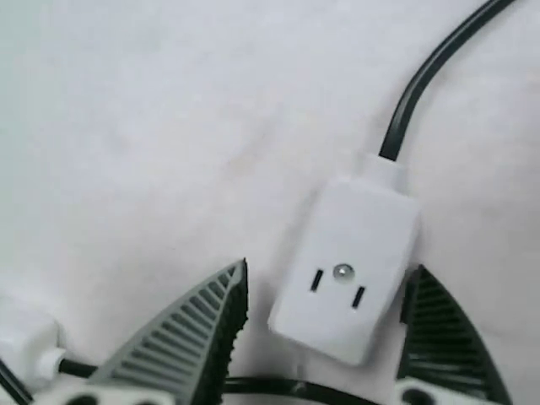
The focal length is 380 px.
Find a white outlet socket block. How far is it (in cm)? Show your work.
Pixel: (346, 274)
Edge pixels: (313, 348), (392, 162)
Size in pixels = √((392 − 313)² + (348 − 162)²) = 202 px
Actual size ≈ 5.7 cm
Distance from the camera = focal length × actual size / size in pixels = 380 × 5.7 / 202 = 10.7 cm
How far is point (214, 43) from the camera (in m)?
0.121
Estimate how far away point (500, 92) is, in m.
0.106
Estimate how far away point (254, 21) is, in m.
0.117
